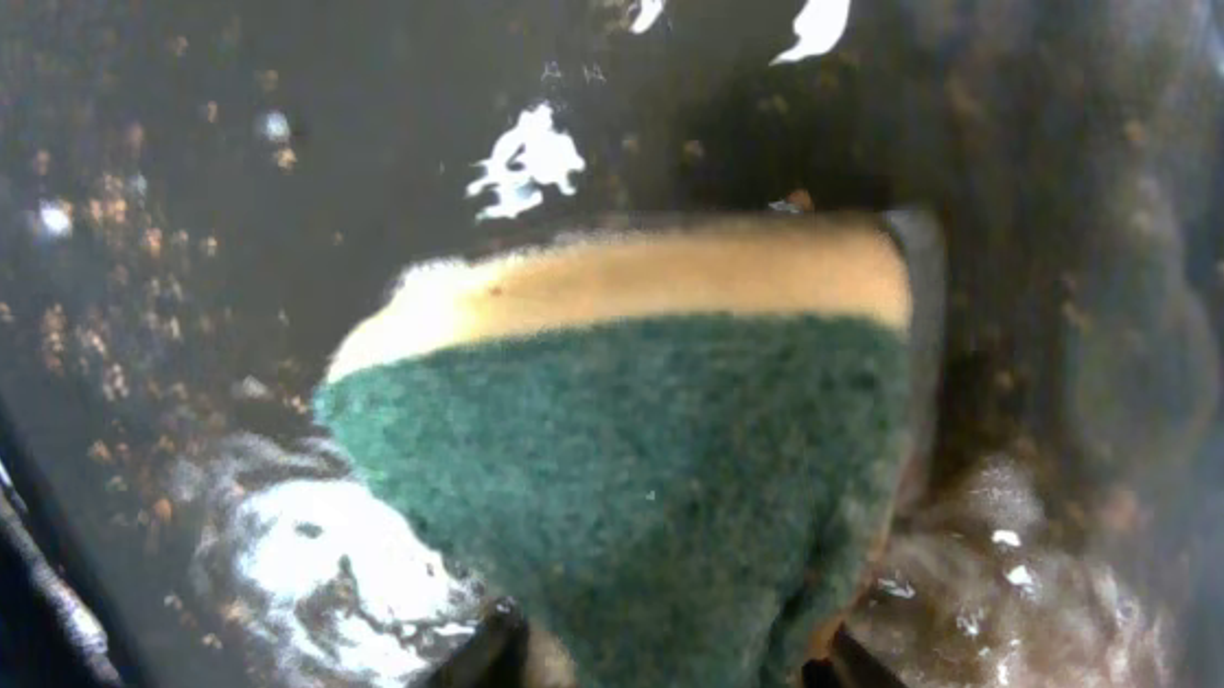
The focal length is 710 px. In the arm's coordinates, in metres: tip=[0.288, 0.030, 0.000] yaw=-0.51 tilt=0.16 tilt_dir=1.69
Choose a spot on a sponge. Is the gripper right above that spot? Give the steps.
Sponge: at (644, 463)
Going straight down, the gripper lands at: (655, 652)
Gap right in the picture ~ 0.000 m
Gap up in the picture ~ 0.034 m
Picture right, in the arm's axes = (cos(yaw), sin(yaw)) = (cos(-0.51), sin(-0.51)) = (0.873, -0.488)
Picture up, in the arm's axes = (-sin(yaw), cos(yaw)) = (0.488, 0.873)
Move = gap right * picture right + gap up * picture up = 0.000 * (0.873, -0.488) + 0.034 * (0.488, 0.873) = (0.017, 0.030) m
Goal = tip + move = (0.288, 0.030) + (0.017, 0.030) = (0.305, 0.060) m
Distance to move = sqrt(0.017**2 + 0.030**2) = 0.034 m
Lined up (within 0.02 m)? 0.034 >= 0.02, so no
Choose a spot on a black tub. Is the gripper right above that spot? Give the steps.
Black tub: at (163, 200)
Going straight down, the gripper lands at: (655, 652)
Gap right in the picture ~ -0.064 m
Gap up in the picture ~ 0.058 m
Picture right, in the arm's axes = (cos(yaw), sin(yaw)) = (cos(-0.51), sin(-0.51)) = (0.873, -0.488)
Picture up, in the arm's axes = (-sin(yaw), cos(yaw)) = (0.488, 0.873)
Move = gap right * picture right + gap up * picture up = -0.064 * (0.873, -0.488) + 0.058 * (0.488, 0.873) = (-0.028, 0.082) m
Goal = tip + move = (0.288, 0.030) + (-0.028, 0.082) = (0.260, 0.112) m
Distance to move = sqrt((-0.028)**2 + 0.082**2) = 0.087 m
Lined up (within 0.02 m)? 0.087 >= 0.02, so no
